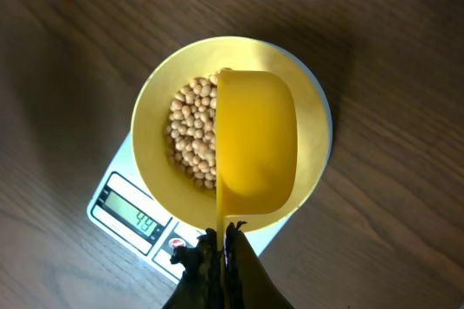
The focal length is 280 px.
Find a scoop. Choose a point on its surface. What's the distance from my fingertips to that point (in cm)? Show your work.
Where the fingertips would meet: pixel (213, 257), depth ≈ 9.5 cm
Scoop: pixel (255, 112), depth ≈ 10.2 cm
Ahead = object depth − fingertip depth = 10.2 − 9.5 = 0.7 cm
Right of the fingertips ≈ 1.5 cm
Down from the fingertips ≈ -5.0 cm
Straight-line distance = √(ahead² + right² + down²) = √(0.7² + 1.5² + (-5.0)²) = 5.3 cm
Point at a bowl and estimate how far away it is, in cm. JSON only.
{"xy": [240, 53], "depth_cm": 16.8}
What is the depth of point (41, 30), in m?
0.262
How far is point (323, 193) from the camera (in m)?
0.244
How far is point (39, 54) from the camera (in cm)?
26.6
